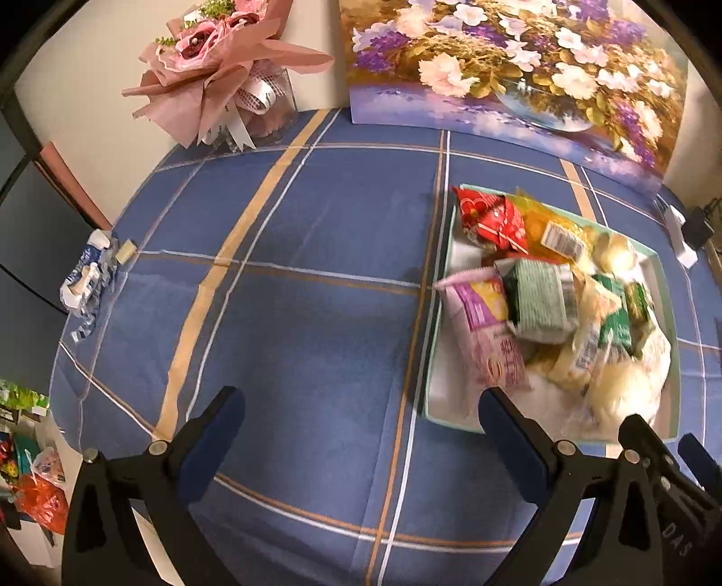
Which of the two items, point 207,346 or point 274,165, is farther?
point 274,165

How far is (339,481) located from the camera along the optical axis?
18.3 centimetres

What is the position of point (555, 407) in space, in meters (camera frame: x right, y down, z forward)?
(0.164, 0.082, 0.179)

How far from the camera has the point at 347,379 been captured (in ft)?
0.716

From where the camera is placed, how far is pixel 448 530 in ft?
0.504

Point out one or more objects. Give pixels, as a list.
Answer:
- pink bouquet [216,58]

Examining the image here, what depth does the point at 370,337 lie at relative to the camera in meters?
0.231

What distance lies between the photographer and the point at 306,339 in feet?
0.780

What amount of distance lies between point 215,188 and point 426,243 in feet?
1.105

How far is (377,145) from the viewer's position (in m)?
0.353

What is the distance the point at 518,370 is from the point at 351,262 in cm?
17.8

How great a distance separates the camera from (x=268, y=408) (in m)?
0.214

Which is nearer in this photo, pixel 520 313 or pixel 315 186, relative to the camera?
pixel 520 313

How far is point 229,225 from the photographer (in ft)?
1.044

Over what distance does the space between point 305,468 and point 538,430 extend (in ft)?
0.586

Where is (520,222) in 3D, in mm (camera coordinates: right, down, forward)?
(143, -77, 207)

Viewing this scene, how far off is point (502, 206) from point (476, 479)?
0.224 metres

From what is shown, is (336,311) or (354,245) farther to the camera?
(354,245)
